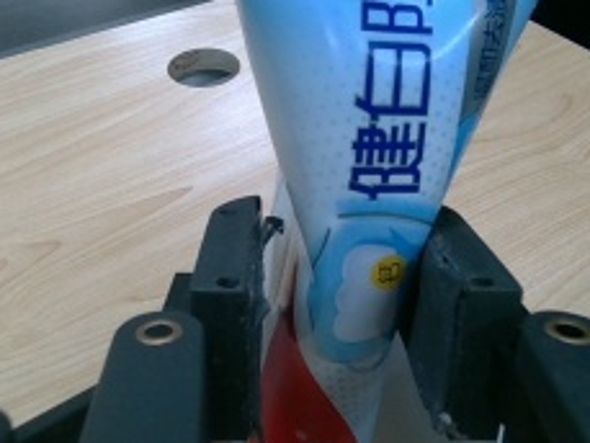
1. What's the range from the camera to the blue-and-white plastic toothpaste tube near 382,96?
[1] 0.21 m [2] 0.13 m [3] 0.08 m
[3] 0.08 m
2. What's the depth to the surface at 184,155?
[1] 0.67 m [2] 0.15 m [3] 1.42 m [4] 0.32 m
[4] 0.32 m
3. how far away is the blue-and-white plastic toothpaste tube near 382,96 from the surface at 47,207
[1] 0.55 m [2] 0.12 m [3] 1.19 m [4] 0.25 m
[4] 0.25 m
4. need distance the surface at 29,45 to the surface at 426,354
[1] 1.72 m [2] 3.22 m
[1] 1.72 m
5. Can you see whether the surface at 426,354 or the surface at 29,45 is farther from the camera?
[1] the surface at 426,354 [2] the surface at 29,45
[2] the surface at 29,45
6. From this vantage point, how far off is the surface at 359,204?
[1] 0.08 m [2] 0.04 m [3] 0.17 m
[1] 0.08 m
